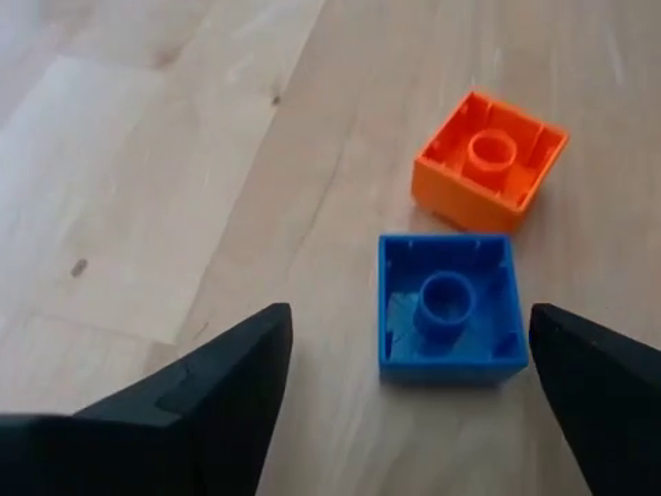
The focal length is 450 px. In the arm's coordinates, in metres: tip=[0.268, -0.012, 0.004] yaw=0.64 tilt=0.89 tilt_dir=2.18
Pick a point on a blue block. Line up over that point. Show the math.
Blue block: pixel (453, 303)
Going straight down, the gripper lands at: (408, 330)
Error right in the picture: about 0.011 m
Error up in the picture: about 0.004 m
Picture right, in the arm's axes = (cos(yaw), sin(yaw)) = (cos(0.64), sin(0.64)) = (0.802, 0.597)
Picture up, in the arm's axes = (-sin(yaw), cos(yaw)) = (-0.597, 0.802)
Move = error right * picture right + error up * picture up = 0.011 * (0.802, 0.597) + 0.004 * (-0.597, 0.802) = (0.006, 0.010) m
New position = tip + move = (0.268, -0.012) + (0.006, 0.010) = (0.274, -0.002) m
Length of the move = sqrt(0.006^2 + 0.010^2) = 0.012 m
Lined up before the move (within 0.02 m)? 0.012 < 0.02, so yes
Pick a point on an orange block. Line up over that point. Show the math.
Orange block: pixel (490, 157)
Going straight down, the gripper lands at: (408, 330)
Error right in the picture: about 0.026 m
Error up in the picture: about 0.049 m
Picture right, in the arm's axes = (cos(yaw), sin(yaw)) = (cos(0.64), sin(0.64)) = (0.802, 0.597)
Picture up, in the arm's axes = (-sin(yaw), cos(yaw)) = (-0.597, 0.802)
Move = error right * picture right + error up * picture up = 0.026 * (0.802, 0.597) + 0.049 * (-0.597, 0.802) = (-0.008, 0.055) m
New position = tip + move = (0.268, -0.012) + (-0.008, 0.055) = (0.260, 0.043) m
Length of the move = sqrt((-0.008)^2 + 0.055^2) = 0.056 m
Lined up before the move (within 0.02 m)? 0.056 >= 0.02, so no
